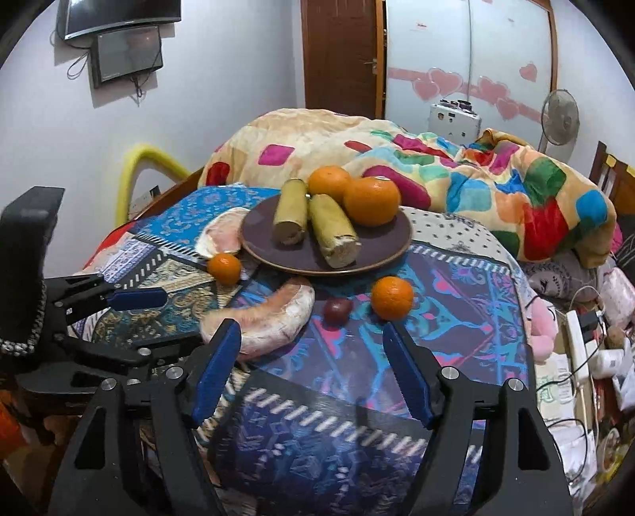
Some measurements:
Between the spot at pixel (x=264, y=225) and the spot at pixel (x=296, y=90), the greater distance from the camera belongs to the spot at pixel (x=296, y=90).
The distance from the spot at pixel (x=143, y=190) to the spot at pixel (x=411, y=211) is 1349 millimetres.
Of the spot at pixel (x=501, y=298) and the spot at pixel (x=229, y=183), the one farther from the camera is the spot at pixel (x=229, y=183).
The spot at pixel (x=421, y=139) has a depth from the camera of 877 millimetres.
